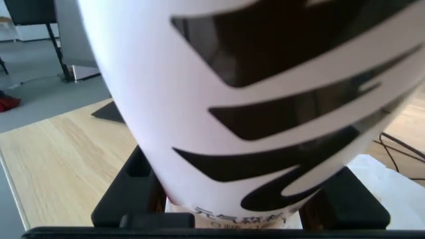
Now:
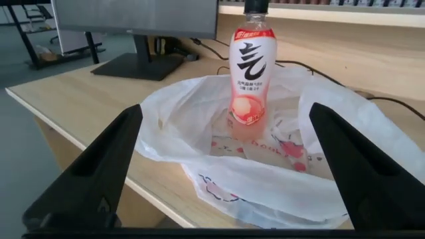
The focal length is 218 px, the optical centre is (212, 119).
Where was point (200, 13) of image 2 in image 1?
hidden
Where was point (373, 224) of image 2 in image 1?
on the gripper
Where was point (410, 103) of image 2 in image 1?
out of view
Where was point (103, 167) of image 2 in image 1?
on the gripper
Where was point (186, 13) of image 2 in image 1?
hidden
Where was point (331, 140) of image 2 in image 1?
on the gripper
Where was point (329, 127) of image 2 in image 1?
on the gripper
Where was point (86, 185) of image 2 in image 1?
on the gripper
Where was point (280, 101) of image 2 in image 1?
hidden
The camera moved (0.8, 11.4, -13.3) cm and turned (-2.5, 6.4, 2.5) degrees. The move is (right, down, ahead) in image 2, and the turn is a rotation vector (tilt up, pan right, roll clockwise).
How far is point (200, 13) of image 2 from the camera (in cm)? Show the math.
Same point in image 1: hidden, so can't triangulate
Estimated depth ≈ 53.7 cm
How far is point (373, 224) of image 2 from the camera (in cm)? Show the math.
Same point in image 1: it moves with the camera, so can't triangulate
Estimated depth ≈ 7.5 cm
